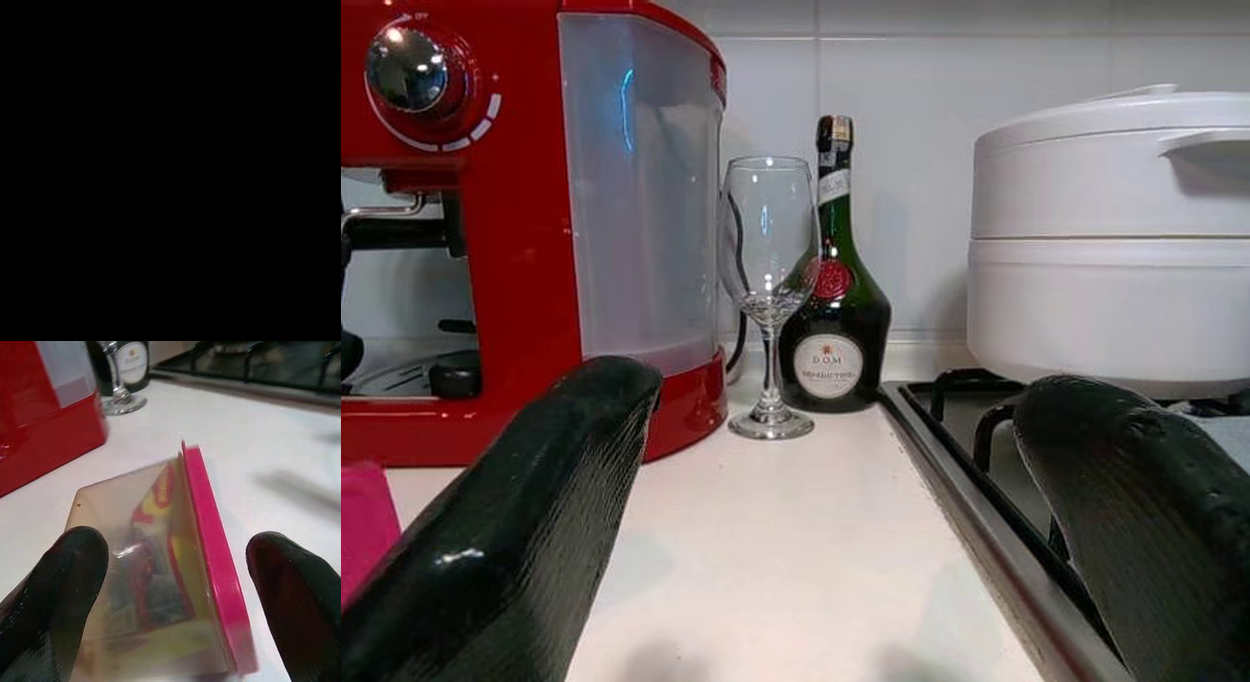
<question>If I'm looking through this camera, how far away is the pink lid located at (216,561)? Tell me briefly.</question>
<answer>Roughly 10.1cm.</answer>
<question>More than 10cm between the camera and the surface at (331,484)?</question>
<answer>Yes</answer>
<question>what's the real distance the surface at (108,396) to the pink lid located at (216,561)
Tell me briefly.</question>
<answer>Around 37.7cm.</answer>
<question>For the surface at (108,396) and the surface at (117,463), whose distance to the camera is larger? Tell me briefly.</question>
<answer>The surface at (108,396), by depth.</answer>
